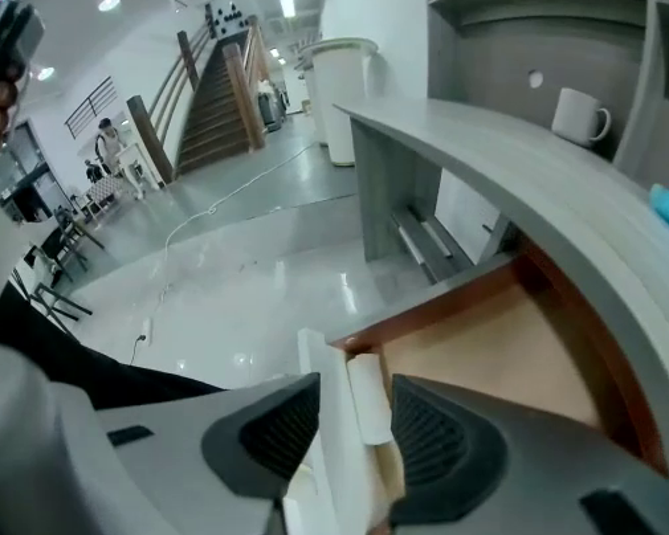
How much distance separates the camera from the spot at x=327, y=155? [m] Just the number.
1.527
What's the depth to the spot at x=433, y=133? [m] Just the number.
0.147
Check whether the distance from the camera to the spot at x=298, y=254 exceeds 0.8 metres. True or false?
True
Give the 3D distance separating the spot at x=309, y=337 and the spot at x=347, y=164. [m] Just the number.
1.328
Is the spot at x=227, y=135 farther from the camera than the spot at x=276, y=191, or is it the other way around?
spot at x=227, y=135
